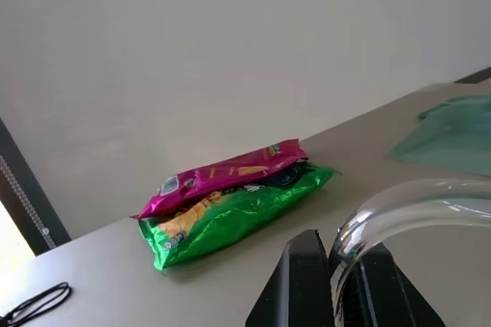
Question: How much length does the snack packet at (212, 223) have? Round it. Reply in plain English.
Answer: 8 inches, roughly.

Question: Camera-to-snack packet at (212, 223) range? Round it. Reply in plain English.
Answer: That's 14 inches.

